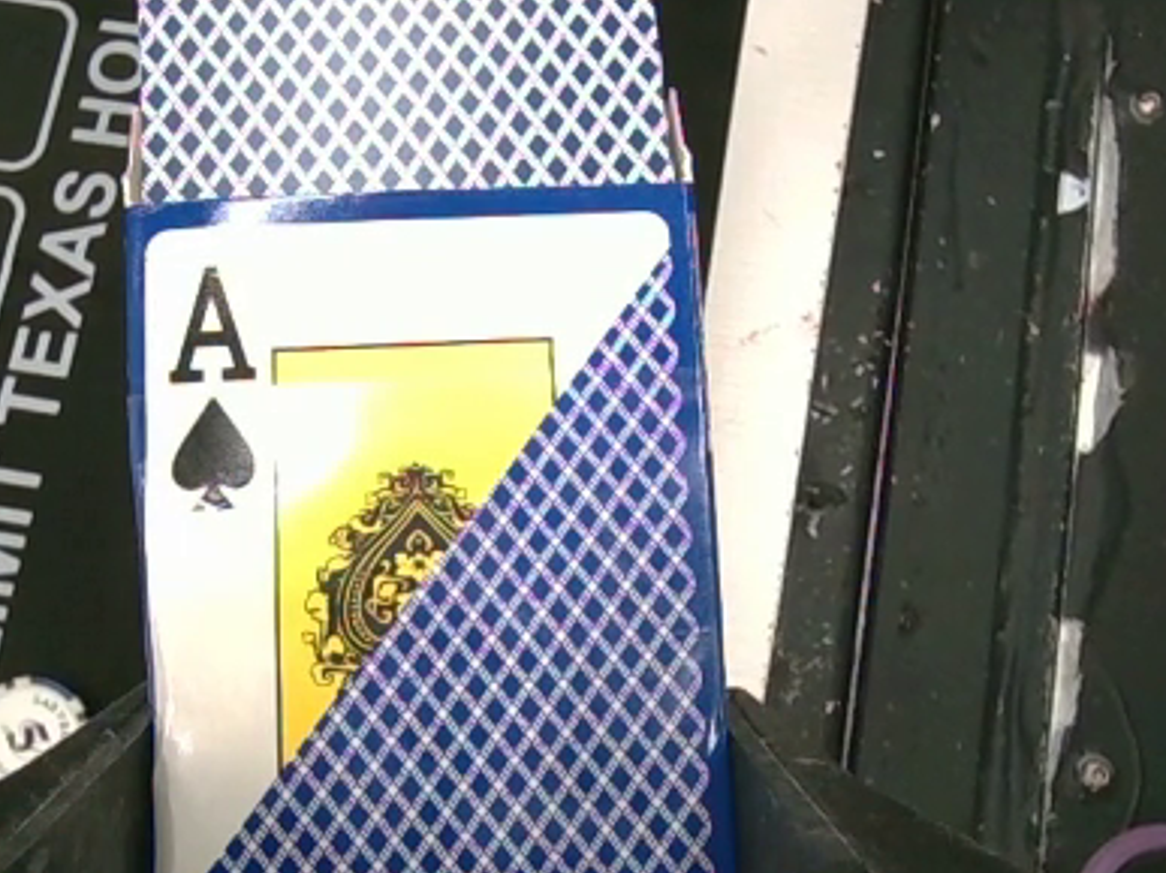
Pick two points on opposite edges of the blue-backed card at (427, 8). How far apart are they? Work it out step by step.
True size ≈ 6.3 cm
Edge pixels: (139, 19), (651, 0)
Size in the image = sqrt((651 - 139)^2 + (19 - 0)^2) = 512 px
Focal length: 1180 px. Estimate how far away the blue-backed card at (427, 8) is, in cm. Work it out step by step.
Distance = focal length * true size / size in the image = 1180 * 6.3 / 512 = 14.5 cm
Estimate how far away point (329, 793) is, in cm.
10.7
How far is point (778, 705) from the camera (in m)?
0.390
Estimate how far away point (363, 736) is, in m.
0.125
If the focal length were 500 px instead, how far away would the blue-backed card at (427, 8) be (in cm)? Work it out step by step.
Distance = focal length * true size / size in the image = 500 * 6.3 / 512 = 6.2 cm
